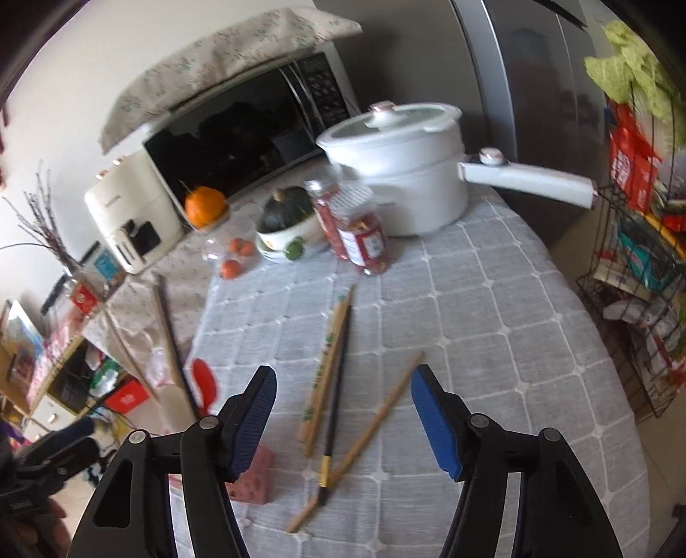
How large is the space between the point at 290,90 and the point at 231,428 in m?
0.60

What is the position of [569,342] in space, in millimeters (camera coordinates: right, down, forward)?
(239, 43, 204)

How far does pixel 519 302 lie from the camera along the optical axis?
0.26 meters

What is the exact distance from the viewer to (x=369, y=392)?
263mm

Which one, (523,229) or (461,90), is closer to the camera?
(523,229)

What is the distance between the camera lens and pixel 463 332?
10.59 inches

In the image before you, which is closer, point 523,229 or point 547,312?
point 547,312

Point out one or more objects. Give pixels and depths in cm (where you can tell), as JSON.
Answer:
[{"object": "long handle", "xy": [532, 182], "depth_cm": 25.5}, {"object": "red spoon", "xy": [204, 380], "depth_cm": 16.9}, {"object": "gold band", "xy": [324, 472]}]

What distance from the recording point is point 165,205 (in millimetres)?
524

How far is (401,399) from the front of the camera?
0.25 metres

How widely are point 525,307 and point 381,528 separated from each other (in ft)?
0.90

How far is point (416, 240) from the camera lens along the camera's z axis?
0.39 meters

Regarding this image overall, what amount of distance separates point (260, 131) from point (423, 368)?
0.57m

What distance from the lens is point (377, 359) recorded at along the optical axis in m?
0.29

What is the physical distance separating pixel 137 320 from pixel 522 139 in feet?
3.31

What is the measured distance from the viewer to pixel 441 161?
30.2cm

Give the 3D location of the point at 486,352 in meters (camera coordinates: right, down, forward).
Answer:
(0.147, 0.052, 0.243)

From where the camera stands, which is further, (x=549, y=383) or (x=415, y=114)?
(x=415, y=114)
